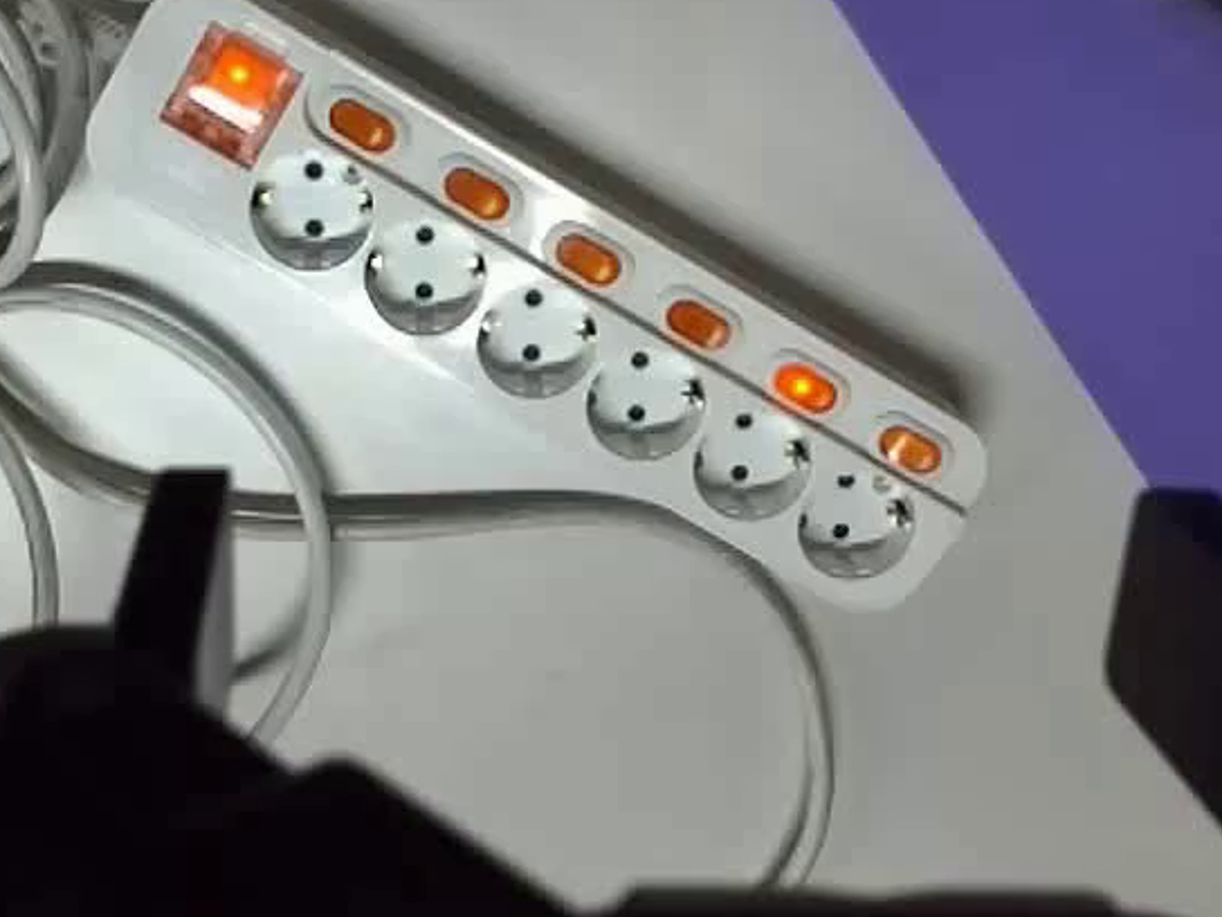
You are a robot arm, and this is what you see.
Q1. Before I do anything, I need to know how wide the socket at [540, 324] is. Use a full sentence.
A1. The socket at [540, 324] is approximately 3.9 cm in width.

